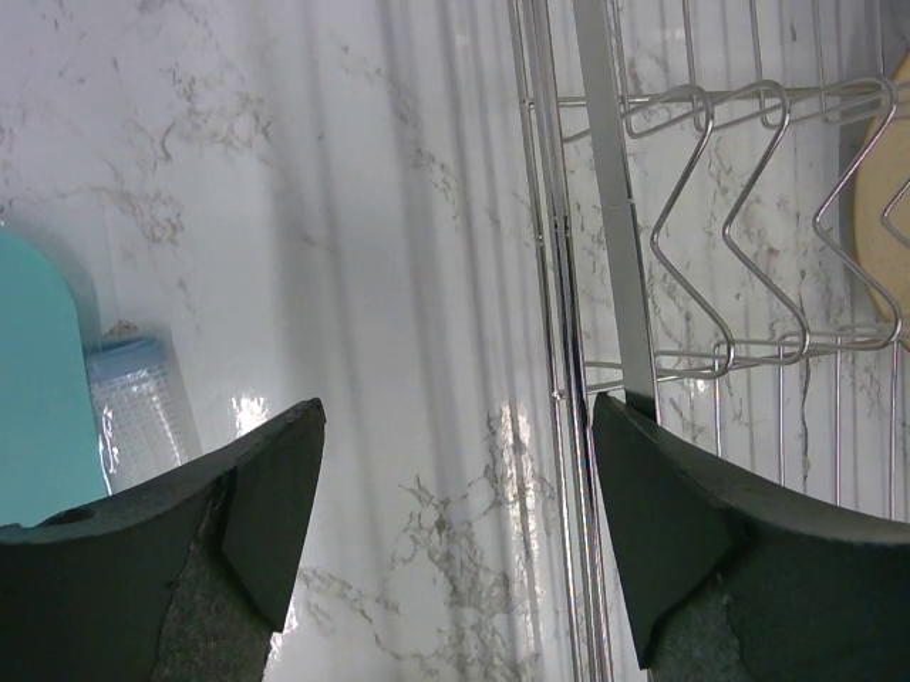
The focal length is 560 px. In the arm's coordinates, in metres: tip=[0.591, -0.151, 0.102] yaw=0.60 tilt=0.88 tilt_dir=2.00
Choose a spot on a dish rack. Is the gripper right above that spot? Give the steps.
Dish rack: at (703, 134)
Spot straight below the gripper: (419, 385)
Offset right in the image ≈ 0.126 m
Offset up in the image ≈ 0.109 m
Image right, in the arm's axes = (cos(yaw), sin(yaw)) = (cos(0.60), sin(0.60)) = (0.825, 0.565)
Image up, in the arm's axes = (-sin(yaw), cos(yaw)) = (-0.565, 0.825)
Move = offset right · image right + offset up · image up = 0.126 · (0.825, 0.565) + 0.109 · (-0.565, 0.825) = (0.042, 0.161) m
Goal = tip + move = (0.591, -0.151) + (0.042, 0.161) = (0.633, 0.010) m
Length of the move = √(0.042² + 0.161²) = 0.166 m
Lined up (within 0.02 m)? 0.166 ≥ 0.02, so no
